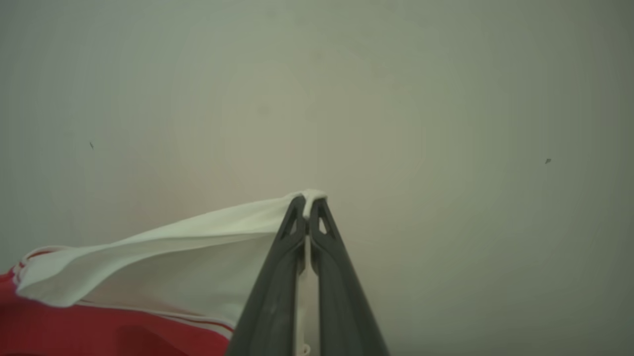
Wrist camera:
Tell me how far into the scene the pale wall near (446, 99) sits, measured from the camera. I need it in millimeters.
279mm
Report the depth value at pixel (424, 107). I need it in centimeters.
27.3cm
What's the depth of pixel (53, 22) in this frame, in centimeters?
24.9cm
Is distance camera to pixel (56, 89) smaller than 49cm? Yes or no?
yes
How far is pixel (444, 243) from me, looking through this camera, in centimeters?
29.9cm
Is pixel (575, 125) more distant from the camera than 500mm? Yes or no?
no
